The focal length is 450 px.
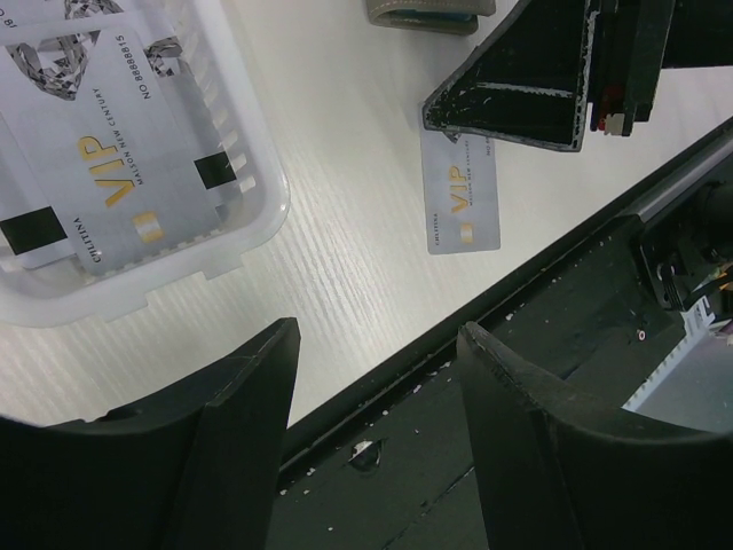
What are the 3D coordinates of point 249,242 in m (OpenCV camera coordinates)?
(-0.046, -0.012, 0.166)

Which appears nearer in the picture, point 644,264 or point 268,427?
point 268,427

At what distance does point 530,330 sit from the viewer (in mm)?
288

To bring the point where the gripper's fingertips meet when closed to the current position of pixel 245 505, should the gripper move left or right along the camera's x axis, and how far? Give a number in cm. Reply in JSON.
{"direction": "left", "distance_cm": 2.8}

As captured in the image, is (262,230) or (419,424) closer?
(262,230)

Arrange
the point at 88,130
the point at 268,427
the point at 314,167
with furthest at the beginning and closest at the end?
the point at 314,167 > the point at 88,130 > the point at 268,427

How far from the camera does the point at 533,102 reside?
196mm

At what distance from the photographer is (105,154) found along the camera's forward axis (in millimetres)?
171

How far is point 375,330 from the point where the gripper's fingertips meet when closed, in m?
0.089

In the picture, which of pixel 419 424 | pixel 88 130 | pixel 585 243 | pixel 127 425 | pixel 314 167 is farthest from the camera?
pixel 585 243

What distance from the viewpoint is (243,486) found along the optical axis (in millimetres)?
94

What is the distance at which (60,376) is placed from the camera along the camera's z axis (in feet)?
0.569

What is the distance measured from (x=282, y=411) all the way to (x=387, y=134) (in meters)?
0.164

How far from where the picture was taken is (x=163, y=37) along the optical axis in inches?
7.12

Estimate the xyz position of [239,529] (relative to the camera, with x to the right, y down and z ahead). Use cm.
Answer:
(-2.8, 5.3, 9.2)

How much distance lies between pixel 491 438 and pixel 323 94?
0.183 metres

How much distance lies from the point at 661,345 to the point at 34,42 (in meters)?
0.418

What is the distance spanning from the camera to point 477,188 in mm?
268

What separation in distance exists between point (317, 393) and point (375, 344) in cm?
3.9

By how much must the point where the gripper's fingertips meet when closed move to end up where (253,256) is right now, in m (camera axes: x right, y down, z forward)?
(-0.056, -0.028, 0.059)

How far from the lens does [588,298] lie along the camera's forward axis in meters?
0.311

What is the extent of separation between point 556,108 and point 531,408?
156mm

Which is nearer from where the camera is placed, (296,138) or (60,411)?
(60,411)

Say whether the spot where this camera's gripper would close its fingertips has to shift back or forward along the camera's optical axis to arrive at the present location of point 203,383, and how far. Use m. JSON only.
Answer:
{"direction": "back", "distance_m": 0.059}

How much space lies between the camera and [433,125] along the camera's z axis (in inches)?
8.94

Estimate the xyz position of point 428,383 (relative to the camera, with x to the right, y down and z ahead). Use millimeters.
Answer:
(32, 61, 253)

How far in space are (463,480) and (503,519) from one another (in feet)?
0.590
